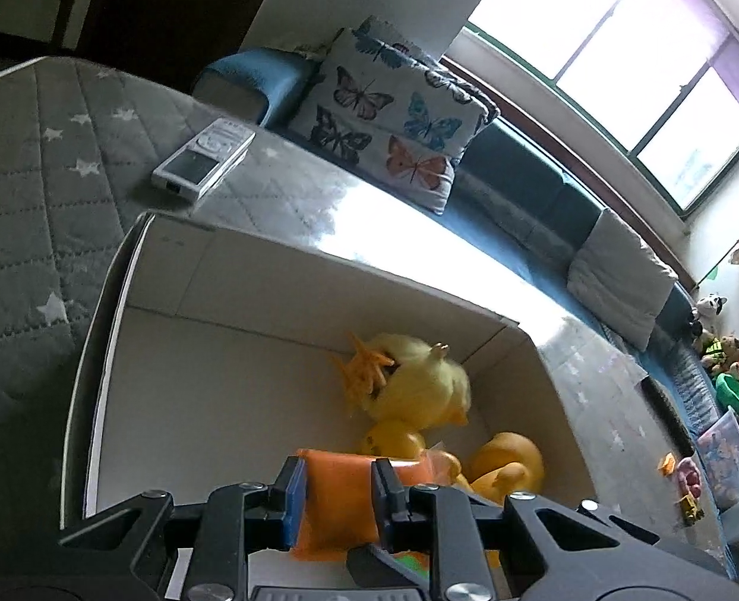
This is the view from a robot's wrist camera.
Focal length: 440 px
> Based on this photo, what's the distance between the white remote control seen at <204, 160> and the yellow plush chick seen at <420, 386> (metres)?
Between the white remote control seen at <204, 160> and the yellow plush chick seen at <420, 386>, the distance is 0.269 metres.
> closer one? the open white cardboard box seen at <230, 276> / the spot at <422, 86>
For the open white cardboard box seen at <230, 276> versus the spot at <422, 86>, closer to the camera is the open white cardboard box seen at <230, 276>.
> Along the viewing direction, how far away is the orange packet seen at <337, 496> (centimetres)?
The z-distance from the camera to the orange packet seen at <337, 496> is 13.0 centimetres.
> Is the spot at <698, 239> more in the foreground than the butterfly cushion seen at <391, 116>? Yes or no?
no
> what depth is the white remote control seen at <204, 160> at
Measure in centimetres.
The z-distance from the camera to the white remote control seen at <204, 160> is 35.5 centimetres.
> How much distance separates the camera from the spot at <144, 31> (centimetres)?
In camera coordinates, the spot at <144, 31> has a depth of 166.2 centimetres.
